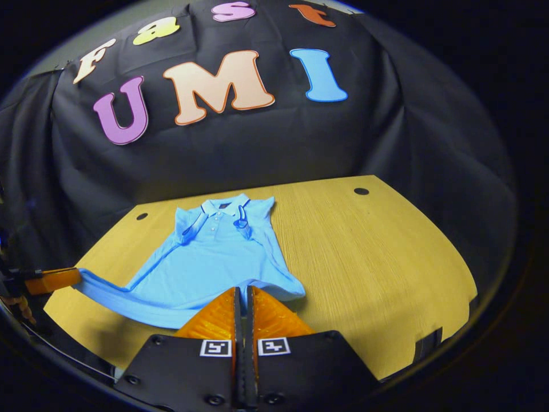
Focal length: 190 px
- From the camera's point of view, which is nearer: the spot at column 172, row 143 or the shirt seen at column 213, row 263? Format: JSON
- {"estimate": "shirt seen at column 213, row 263"}
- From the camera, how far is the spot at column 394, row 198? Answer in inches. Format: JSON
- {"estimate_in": 21.3}
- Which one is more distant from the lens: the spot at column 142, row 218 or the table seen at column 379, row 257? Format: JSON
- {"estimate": "spot at column 142, row 218"}
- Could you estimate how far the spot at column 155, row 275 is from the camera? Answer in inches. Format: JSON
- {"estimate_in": 12.9}
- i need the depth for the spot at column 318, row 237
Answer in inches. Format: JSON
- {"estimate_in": 16.7}
